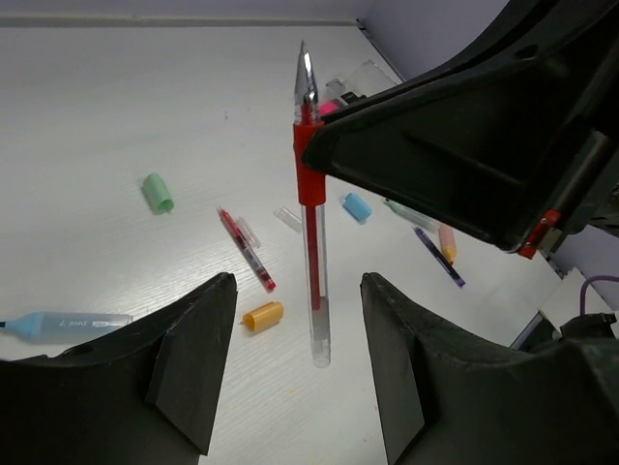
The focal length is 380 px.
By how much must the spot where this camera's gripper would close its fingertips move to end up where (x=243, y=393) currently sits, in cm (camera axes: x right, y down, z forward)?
(-6.3, 13.8, 22.4)

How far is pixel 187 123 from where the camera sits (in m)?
0.51

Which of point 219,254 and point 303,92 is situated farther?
point 219,254

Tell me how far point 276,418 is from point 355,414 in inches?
3.65

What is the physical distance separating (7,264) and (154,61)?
1.126 ft

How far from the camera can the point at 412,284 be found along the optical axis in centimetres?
54.3

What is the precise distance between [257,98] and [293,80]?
0.317 ft

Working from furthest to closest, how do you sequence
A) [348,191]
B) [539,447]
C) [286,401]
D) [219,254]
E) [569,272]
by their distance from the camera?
[569,272]
[348,191]
[219,254]
[286,401]
[539,447]

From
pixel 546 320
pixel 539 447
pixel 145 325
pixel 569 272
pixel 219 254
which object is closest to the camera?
pixel 539 447

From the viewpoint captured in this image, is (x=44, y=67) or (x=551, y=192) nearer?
(x=551, y=192)

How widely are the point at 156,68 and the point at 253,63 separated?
0.17 meters

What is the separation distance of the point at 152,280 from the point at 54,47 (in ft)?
1.11

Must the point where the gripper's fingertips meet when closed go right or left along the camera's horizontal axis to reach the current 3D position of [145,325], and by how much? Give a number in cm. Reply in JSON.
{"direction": "left", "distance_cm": 3.4}

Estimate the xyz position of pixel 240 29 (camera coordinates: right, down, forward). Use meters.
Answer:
(-0.127, -0.366, 0.660)

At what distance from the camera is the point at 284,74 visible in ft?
2.14

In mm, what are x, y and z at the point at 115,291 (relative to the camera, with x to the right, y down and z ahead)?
(-193, 52, 368)

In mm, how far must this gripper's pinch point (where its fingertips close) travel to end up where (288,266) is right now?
320

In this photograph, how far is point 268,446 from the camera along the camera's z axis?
1.182 feet

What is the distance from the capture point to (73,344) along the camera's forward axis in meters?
0.33

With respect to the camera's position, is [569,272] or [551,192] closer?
[551,192]

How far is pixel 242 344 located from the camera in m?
0.40

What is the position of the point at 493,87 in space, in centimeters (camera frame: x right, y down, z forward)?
(6.0, -5.0, 12.5)

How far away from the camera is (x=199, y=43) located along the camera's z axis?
59.8cm

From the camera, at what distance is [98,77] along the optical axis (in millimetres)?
481

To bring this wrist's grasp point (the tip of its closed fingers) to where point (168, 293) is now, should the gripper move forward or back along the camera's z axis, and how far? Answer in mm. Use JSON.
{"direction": "forward", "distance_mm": 240}

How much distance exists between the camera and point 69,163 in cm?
40.9

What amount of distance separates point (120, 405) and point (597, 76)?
15.9 centimetres
